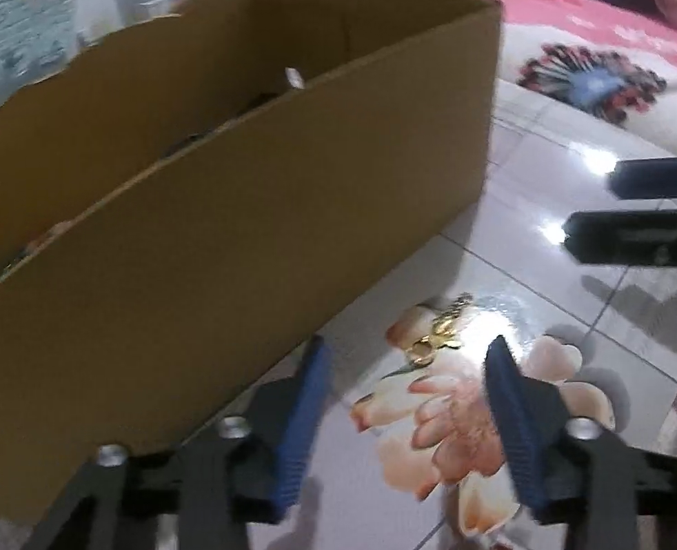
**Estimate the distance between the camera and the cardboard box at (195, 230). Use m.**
Around 0.11 m.

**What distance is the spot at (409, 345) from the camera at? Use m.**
I'd say 0.18 m.

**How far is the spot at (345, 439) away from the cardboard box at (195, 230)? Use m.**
Close to 0.10 m.

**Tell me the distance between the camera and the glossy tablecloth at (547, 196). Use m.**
0.22 m from the camera.

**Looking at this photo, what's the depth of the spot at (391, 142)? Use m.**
Around 0.15 m.

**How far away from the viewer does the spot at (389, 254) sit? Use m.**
Roughly 0.20 m from the viewpoint.

